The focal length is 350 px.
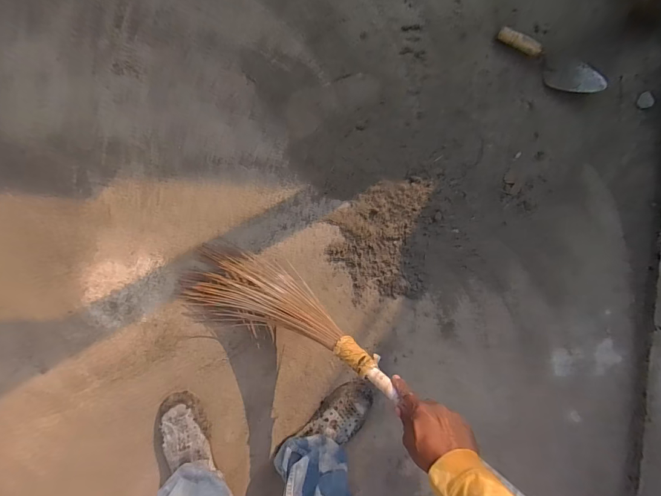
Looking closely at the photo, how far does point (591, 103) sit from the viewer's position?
3.117 feet

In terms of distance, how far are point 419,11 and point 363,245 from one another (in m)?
0.609

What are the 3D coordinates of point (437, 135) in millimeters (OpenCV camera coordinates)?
(277, -291, 901)

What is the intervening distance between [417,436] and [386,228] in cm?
50.1

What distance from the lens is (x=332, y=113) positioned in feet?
2.797

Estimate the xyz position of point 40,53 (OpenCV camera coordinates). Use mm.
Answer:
(-637, -427, 767)

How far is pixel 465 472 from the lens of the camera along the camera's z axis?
0.408m

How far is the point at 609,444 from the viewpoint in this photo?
0.953 m

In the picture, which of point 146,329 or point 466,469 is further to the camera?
point 146,329

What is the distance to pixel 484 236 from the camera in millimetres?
913

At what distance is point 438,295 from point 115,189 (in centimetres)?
82.2

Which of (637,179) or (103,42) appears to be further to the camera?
(637,179)

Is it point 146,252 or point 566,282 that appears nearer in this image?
point 146,252

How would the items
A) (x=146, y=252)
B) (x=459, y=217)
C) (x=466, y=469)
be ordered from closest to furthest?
(x=466, y=469), (x=146, y=252), (x=459, y=217)

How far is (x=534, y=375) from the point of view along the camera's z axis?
95.5cm

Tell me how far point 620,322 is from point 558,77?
695 millimetres

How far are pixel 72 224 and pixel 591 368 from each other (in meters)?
1.384

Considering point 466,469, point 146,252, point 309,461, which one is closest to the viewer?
point 466,469

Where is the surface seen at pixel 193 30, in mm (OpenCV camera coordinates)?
(-315, -499, 801)

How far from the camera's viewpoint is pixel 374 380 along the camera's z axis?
600 millimetres

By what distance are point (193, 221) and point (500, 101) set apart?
0.849 metres

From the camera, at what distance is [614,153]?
964 millimetres

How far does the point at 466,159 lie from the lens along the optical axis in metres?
0.912
